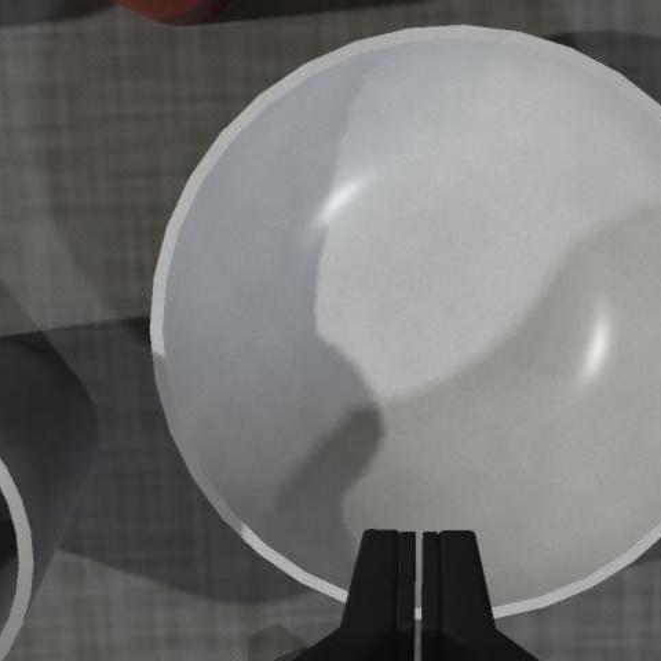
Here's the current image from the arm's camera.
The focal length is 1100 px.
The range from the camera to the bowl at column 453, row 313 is 312 millimetres.
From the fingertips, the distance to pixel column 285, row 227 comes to 158 millimetres.
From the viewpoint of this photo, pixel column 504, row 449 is 316 millimetres away.
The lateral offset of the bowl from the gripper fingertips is 8 millimetres right.
